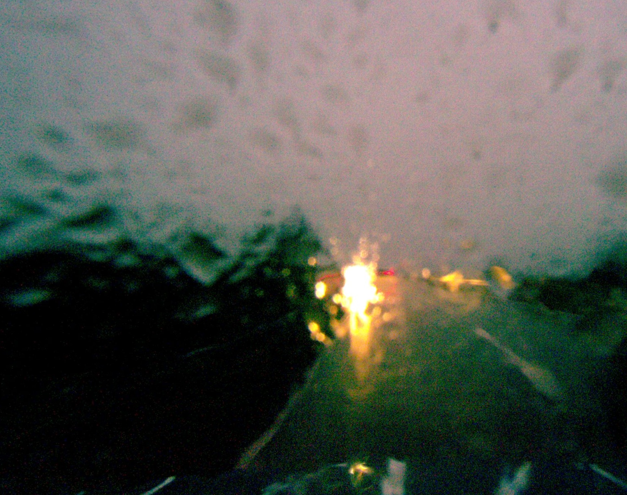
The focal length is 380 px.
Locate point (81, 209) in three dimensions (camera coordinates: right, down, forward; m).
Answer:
(-7.38, -1.18, 14.96)

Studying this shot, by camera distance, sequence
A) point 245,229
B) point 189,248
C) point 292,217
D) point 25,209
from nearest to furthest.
point 25,209
point 189,248
point 292,217
point 245,229

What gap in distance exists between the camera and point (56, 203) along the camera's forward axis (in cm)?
1492

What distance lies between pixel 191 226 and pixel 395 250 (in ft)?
56.2

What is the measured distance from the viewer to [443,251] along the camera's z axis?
275cm

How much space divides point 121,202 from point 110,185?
0.68m

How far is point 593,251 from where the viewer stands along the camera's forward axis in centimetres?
2033

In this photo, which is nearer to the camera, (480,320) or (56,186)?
(480,320)

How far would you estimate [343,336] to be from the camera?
32.2ft

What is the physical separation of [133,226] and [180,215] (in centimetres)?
391

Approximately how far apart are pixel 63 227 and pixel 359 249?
15206 millimetres

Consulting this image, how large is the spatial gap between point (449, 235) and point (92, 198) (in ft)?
47.8

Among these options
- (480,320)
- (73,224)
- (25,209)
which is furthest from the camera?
(73,224)

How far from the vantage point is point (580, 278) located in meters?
20.5

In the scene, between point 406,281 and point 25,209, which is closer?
point 25,209

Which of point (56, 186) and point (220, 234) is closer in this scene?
point (56, 186)

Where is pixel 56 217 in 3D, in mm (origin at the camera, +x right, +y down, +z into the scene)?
(-7860, -878, 14523)

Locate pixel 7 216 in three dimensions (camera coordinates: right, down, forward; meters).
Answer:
(-8.87, -0.83, 14.07)

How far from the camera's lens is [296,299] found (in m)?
24.4

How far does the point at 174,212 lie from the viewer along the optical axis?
19020 mm

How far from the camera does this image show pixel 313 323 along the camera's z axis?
12.0 meters

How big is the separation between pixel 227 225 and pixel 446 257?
55.0 ft

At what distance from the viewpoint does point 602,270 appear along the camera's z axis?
1888 cm
